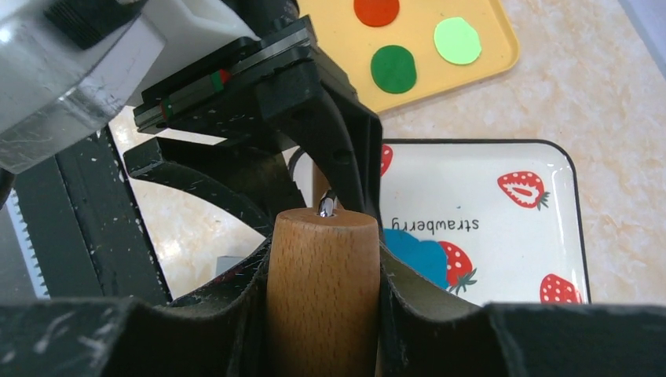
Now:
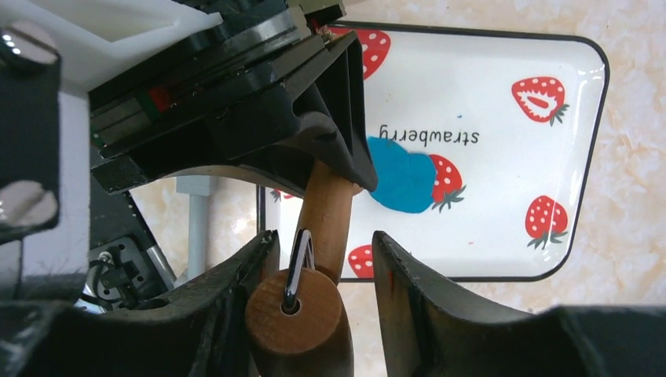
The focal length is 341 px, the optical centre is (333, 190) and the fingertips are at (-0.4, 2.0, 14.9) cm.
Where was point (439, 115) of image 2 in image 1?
[441, 207]
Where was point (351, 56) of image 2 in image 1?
[372, 126]
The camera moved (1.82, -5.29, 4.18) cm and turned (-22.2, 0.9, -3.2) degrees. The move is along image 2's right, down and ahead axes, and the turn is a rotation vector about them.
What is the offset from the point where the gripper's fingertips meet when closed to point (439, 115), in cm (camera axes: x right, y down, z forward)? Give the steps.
In image 1: (441, 207)
Lens distortion: small
Without the rotation = (441, 207) rotated by (22.2, -0.9, 3.2) degrees = (443, 77)
Disparity in y = 77 - 115 = -38 px
Pixels from centre = 77 - 190 = -113 px
Depth = (focal length * move down - pixels from centre * move ahead) / disparity = (341 * (-5.29) - (-113) * 4.18) / (-38) = (-1803.89 - (-472.34)) / (-38) = -1331.55 / (-38) = 35.0 cm
Right of the camera ~ 11.0 cm
Down from the camera ~ -7.8 cm
From the fingertips = (right, down, depth) - fingertips = (11.0, -7.8, 35.0) - (-0.4, 2.0, 14.9) = (11.4, -9.8, 20.1) cm
Is that point where the fingertips would close? no
